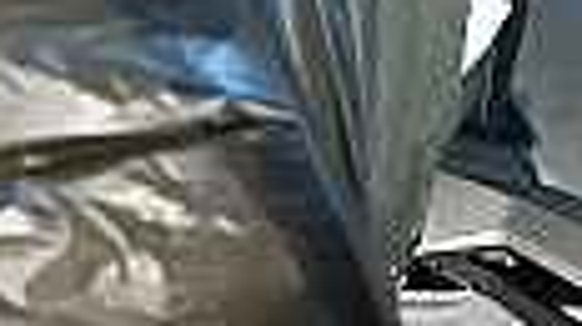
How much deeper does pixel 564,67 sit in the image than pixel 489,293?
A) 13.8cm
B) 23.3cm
B

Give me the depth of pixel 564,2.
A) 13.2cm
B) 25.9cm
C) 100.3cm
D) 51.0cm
D

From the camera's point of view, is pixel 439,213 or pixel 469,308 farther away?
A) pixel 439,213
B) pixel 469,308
B

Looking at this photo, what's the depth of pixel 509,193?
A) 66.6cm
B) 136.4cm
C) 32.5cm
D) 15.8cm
C

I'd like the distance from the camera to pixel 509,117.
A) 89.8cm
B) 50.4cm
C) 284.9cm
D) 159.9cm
B

